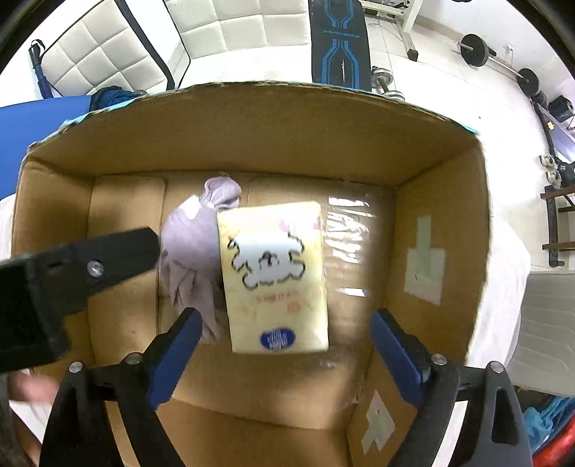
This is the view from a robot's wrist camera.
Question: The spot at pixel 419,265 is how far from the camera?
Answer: Approximately 12.2 cm.

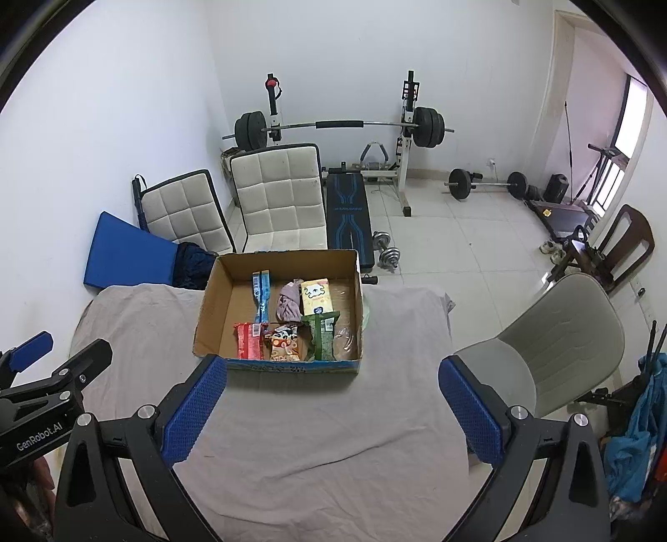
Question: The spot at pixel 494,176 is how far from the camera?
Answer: Approximately 209.2 cm.

